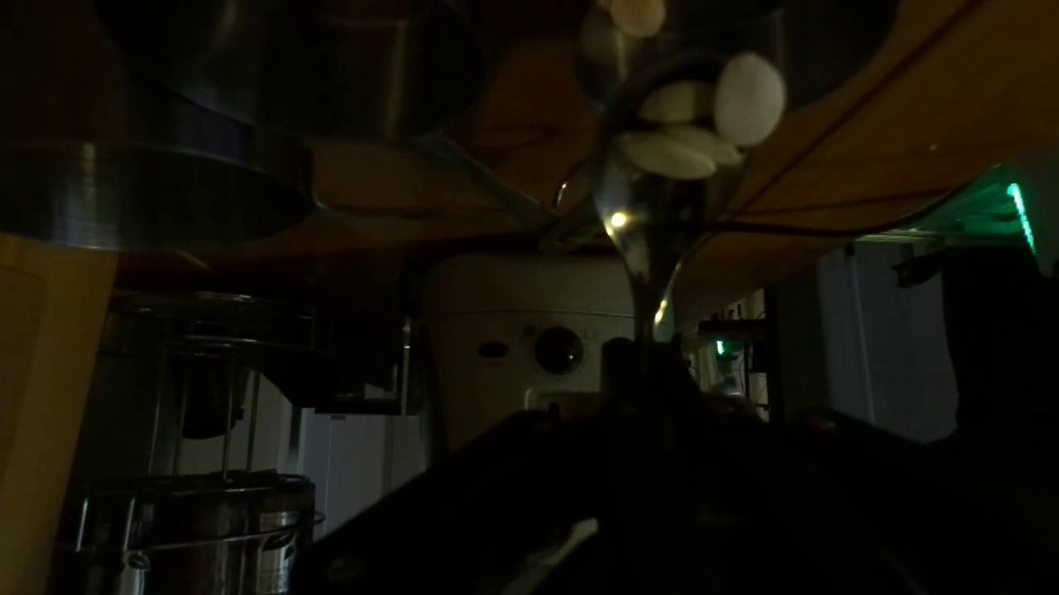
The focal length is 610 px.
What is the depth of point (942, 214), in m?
0.517
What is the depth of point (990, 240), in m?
0.602
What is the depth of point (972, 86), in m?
0.178
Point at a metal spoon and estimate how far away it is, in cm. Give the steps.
Location: (656, 209)
Edge pixels: (596, 207), (736, 189)
Size in pixels = sqrt((736 - 596)^2 + (207 - 189)^2) = 141 px
Actual size ≈ 3.2 cm
Depth = focal length * actual size / size in pixels = 610 * 3.2 / 141 = 13.8 cm
